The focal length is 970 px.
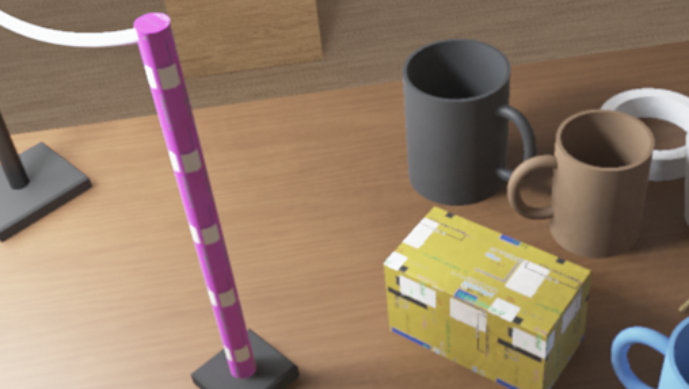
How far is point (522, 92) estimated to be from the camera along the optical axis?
0.918 m

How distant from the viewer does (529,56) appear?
232.3 centimetres

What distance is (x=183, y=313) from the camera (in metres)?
0.752

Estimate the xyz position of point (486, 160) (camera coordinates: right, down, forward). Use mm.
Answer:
(116, -28, 784)

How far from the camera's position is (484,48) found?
2.596 feet

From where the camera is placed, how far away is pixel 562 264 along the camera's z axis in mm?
653

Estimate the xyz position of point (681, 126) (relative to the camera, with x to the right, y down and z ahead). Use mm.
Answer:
(305, -62, 861)

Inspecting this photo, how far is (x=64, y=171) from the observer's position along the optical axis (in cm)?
86.8

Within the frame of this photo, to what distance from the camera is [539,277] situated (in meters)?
0.647

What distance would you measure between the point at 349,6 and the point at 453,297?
1996 millimetres

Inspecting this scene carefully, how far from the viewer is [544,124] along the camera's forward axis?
88.1 cm

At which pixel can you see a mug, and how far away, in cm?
(460, 129), 75.6 cm
